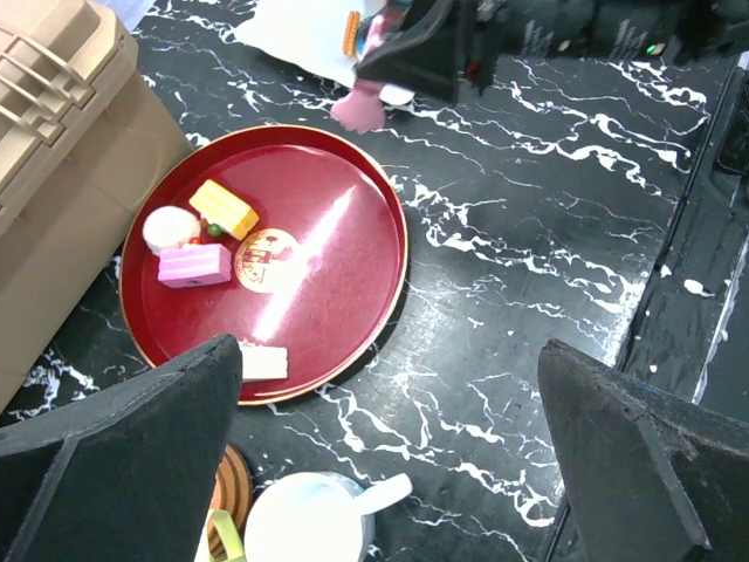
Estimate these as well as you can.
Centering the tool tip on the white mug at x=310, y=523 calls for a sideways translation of 0.059 metres left.
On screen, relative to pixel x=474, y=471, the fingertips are higher.
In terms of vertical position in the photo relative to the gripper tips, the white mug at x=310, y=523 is further down.
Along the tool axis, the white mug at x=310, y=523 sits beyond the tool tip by 0.019 metres.
